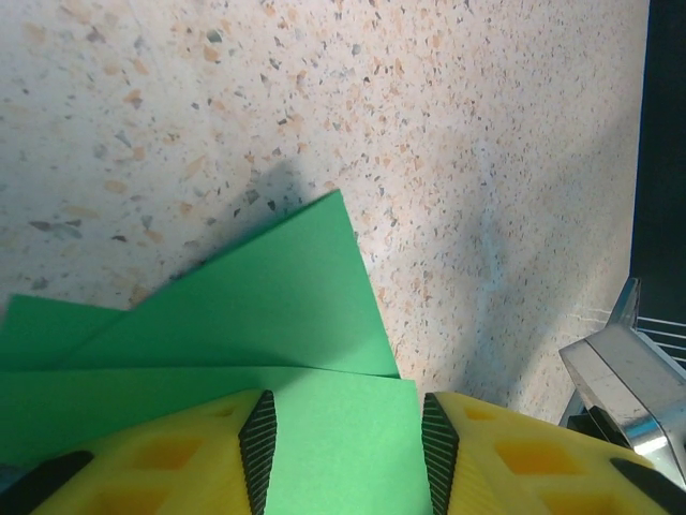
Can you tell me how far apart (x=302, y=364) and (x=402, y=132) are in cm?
7.6

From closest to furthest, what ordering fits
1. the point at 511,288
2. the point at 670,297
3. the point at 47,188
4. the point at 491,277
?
the point at 47,188 → the point at 491,277 → the point at 511,288 → the point at 670,297

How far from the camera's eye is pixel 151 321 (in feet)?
0.249

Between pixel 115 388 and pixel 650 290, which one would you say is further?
pixel 650 290

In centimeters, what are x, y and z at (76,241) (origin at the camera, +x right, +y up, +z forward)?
(-4.3, 0.2, 6.7)

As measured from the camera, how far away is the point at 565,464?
0.203 ft

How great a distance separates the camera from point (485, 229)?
0.182 meters

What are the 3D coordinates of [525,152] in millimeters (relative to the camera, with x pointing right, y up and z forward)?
(92, 52, 208)

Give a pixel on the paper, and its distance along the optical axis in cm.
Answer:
(268, 311), 9.4 cm

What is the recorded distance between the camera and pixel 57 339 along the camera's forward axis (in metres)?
0.066

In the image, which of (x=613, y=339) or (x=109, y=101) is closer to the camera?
(x=109, y=101)

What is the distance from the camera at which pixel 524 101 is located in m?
0.199

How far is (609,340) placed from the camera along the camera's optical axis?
13.7cm

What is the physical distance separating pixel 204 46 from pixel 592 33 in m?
0.292

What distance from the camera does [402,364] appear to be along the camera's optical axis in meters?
0.145

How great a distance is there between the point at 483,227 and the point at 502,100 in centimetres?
5.6

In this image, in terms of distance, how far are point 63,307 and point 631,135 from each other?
1.667ft

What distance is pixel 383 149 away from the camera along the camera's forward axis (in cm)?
12.3
